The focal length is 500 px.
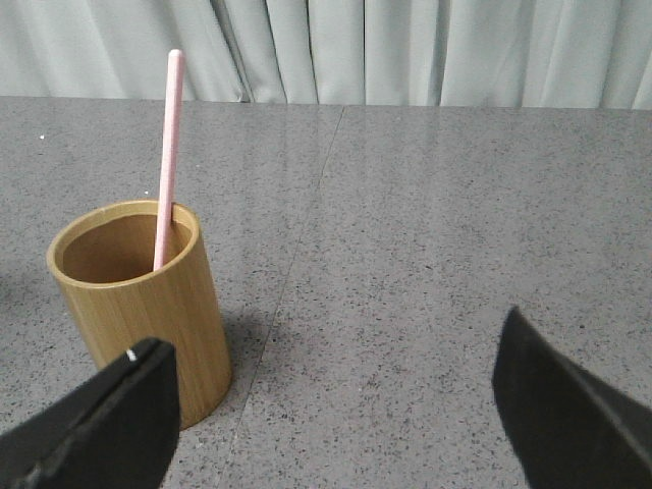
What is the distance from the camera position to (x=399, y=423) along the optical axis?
32.6 centimetres

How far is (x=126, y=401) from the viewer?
91 mm

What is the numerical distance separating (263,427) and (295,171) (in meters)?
0.333

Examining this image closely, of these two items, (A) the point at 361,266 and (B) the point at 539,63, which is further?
(B) the point at 539,63

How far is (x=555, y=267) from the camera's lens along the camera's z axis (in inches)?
17.27

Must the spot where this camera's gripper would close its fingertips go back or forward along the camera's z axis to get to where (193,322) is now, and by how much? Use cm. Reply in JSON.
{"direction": "forward", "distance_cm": 17.2}

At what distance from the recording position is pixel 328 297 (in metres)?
0.421

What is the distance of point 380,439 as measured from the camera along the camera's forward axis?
318 mm

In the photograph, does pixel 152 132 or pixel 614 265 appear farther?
pixel 152 132

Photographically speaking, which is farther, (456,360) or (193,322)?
(456,360)

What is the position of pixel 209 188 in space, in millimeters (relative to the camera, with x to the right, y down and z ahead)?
(-130, -50, 573)

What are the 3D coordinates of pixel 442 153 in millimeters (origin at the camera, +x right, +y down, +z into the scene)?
(146, -97, 615)

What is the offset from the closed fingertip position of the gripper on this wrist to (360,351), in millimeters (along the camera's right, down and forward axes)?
(25, 57, 257)

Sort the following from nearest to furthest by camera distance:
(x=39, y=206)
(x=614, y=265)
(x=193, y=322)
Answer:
(x=193, y=322)
(x=614, y=265)
(x=39, y=206)

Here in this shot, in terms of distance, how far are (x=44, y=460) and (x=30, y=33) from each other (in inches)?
34.65

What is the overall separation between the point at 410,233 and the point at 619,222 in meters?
0.200

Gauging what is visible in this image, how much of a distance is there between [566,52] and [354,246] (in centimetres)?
42.1

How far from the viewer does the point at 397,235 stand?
1.594 feet

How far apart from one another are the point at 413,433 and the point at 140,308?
18.5 centimetres

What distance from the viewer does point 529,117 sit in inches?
26.84

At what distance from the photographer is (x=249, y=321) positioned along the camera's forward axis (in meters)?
0.404

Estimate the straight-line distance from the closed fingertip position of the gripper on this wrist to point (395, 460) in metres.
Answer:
0.221

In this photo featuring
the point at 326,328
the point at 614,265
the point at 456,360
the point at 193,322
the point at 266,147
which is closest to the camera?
the point at 193,322

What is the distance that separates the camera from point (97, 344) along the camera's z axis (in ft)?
0.921

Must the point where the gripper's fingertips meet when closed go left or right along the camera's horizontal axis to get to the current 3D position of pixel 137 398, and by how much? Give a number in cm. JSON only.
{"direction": "left", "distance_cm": 3.8}

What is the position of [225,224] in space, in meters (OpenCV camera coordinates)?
(-0.100, -0.008, 0.515)
